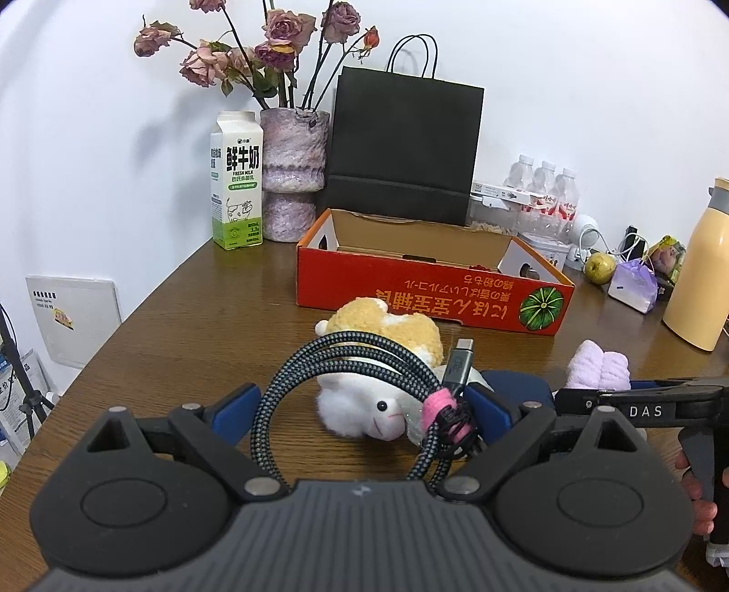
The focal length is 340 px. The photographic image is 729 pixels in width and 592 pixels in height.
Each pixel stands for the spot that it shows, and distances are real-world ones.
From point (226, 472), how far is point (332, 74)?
68.5cm

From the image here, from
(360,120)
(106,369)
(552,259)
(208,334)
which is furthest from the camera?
(552,259)

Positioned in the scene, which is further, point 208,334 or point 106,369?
point 208,334

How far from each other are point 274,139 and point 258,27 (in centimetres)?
29.7

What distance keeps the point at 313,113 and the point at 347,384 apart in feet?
1.516

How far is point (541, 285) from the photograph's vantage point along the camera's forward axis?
34.8 cm

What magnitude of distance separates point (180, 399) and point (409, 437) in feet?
0.570

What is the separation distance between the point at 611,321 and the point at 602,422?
0.501 metres

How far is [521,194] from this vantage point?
1.791 feet

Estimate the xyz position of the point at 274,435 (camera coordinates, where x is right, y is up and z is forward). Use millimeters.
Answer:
(-61, -91, 215)

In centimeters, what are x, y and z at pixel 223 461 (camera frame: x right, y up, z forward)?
(-3.1, -3.6, 6.6)

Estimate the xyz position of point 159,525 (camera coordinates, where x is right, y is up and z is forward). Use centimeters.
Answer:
(-3.5, -3.8, 4.1)

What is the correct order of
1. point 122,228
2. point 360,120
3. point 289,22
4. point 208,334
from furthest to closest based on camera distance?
point 122,228 → point 360,120 → point 289,22 → point 208,334

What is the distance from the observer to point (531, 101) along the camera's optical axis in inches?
22.98

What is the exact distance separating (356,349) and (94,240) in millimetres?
877

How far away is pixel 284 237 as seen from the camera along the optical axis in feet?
1.932

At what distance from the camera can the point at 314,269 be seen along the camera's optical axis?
0.356 meters

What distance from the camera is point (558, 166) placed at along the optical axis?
649mm

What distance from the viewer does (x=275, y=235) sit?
0.588 m

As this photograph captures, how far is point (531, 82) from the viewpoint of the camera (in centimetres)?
56.3

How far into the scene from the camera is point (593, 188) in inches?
26.40

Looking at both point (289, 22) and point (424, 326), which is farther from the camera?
point (289, 22)

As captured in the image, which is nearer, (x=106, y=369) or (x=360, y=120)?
(x=106, y=369)
